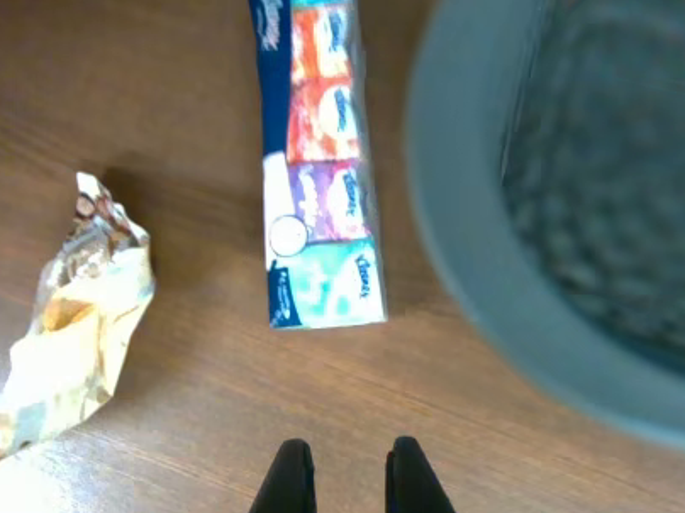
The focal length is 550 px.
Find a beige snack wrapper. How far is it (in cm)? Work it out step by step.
Location: (97, 281)
Edges: (22, 447), (126, 215)
Size in pixels = √((126 - 22)² + (447 - 215)²) = 254 px
True size ≈ 16.2 cm
Depth = focal length × true size / size in pixels = 550 × 16.2 / 254 = 35.1 cm
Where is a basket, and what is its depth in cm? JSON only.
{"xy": [667, 131], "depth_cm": 37.1}
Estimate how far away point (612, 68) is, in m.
0.377
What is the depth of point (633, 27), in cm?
37.3
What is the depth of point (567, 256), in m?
0.367
